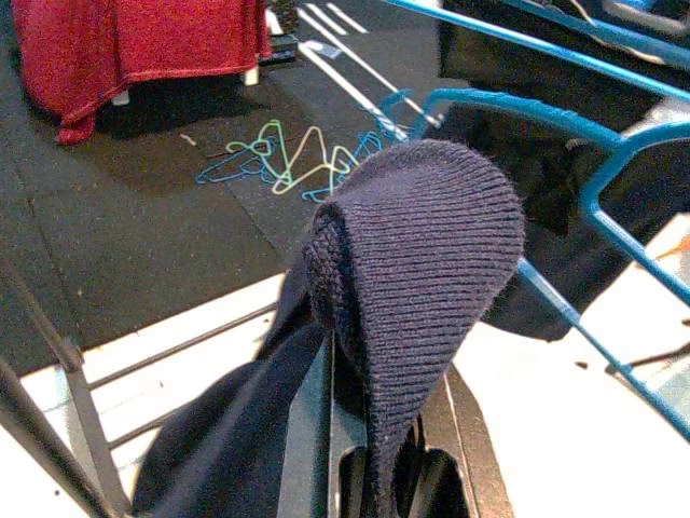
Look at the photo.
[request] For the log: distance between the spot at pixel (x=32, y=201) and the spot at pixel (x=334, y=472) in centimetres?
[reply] 129.1 centimetres
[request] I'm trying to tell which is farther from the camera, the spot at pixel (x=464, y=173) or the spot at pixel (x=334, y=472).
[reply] The spot at pixel (x=464, y=173)
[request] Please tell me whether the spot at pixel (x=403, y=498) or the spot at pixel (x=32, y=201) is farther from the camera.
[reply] The spot at pixel (x=32, y=201)
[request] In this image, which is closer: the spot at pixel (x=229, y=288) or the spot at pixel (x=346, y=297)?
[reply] The spot at pixel (x=346, y=297)
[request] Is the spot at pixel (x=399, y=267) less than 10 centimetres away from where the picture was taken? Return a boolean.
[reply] True
